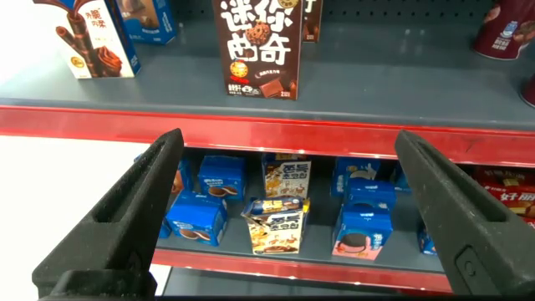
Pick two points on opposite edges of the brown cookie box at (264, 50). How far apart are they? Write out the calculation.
True size ≈ 8.7 cm
Edge pixels: (221, 50), (299, 50)
Size in pixels = 299 - 221 = 78 px
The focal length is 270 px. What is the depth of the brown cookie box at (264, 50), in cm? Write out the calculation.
Distance from the camera = focal length · true size / size in pixels = 270 · 8.7 / 78 = 30.1 cm
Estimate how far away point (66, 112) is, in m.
0.34
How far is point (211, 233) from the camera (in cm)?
58.4
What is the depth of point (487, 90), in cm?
34.4
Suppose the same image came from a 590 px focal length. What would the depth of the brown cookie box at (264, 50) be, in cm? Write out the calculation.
Distance from the camera = focal length · true size / size in pixels = 590 · 8.7 / 78 = 65.8 cm
